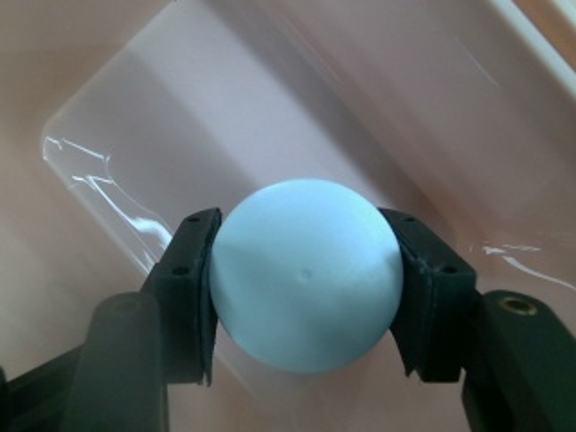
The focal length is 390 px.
**Question:** closest to cam between pixel column 134, row 81 and pixel column 94, row 324?
**Answer:** pixel column 94, row 324

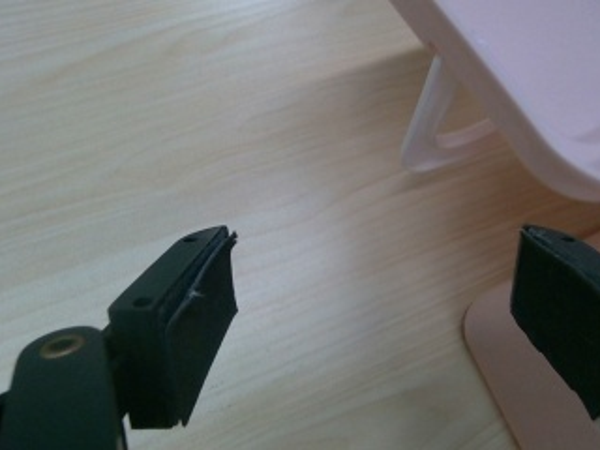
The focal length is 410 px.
**Question:** closest to cam between pixel column 143, row 45 and pixel column 289, row 297?
**Answer:** pixel column 289, row 297

